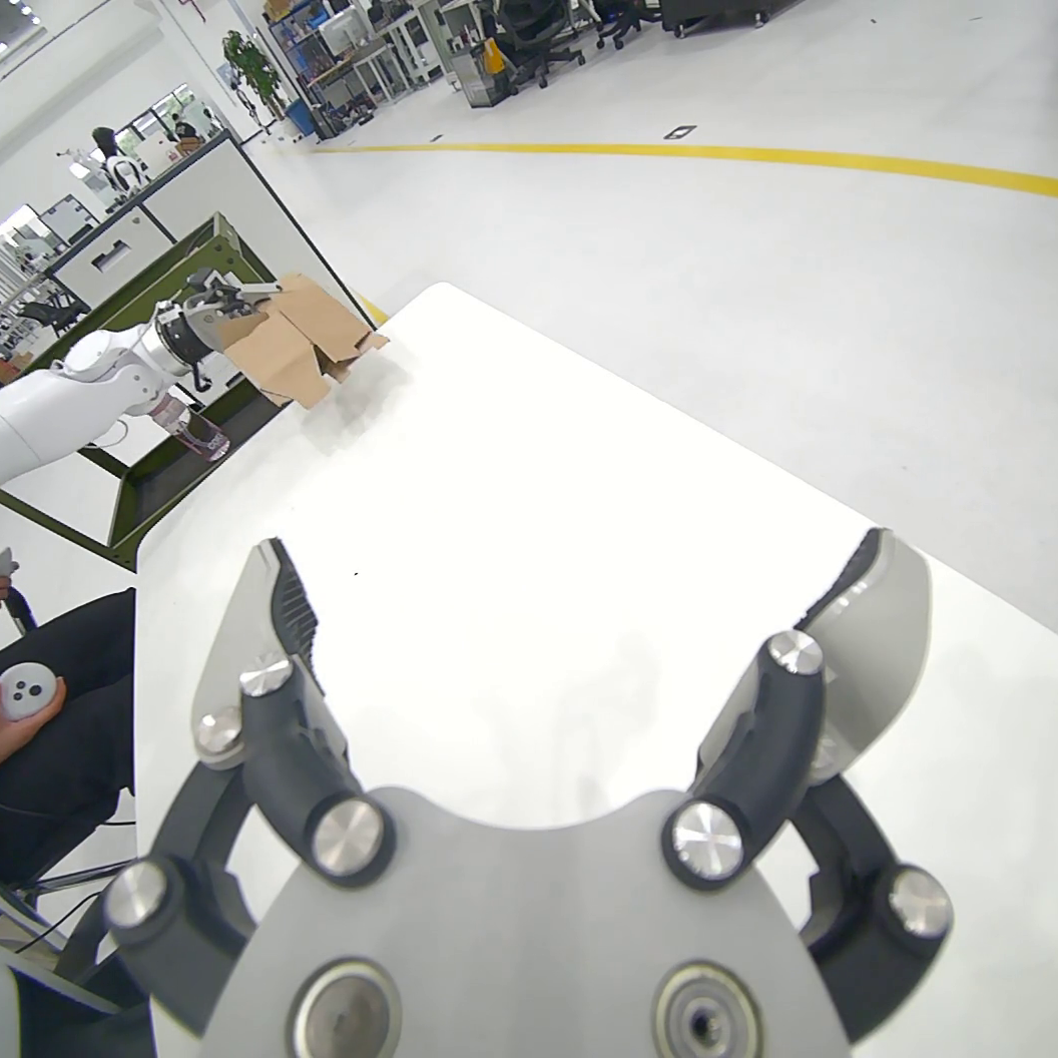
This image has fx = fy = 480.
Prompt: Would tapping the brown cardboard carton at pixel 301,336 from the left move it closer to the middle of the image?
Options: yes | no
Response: yes

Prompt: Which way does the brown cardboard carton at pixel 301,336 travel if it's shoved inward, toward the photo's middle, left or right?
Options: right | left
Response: right

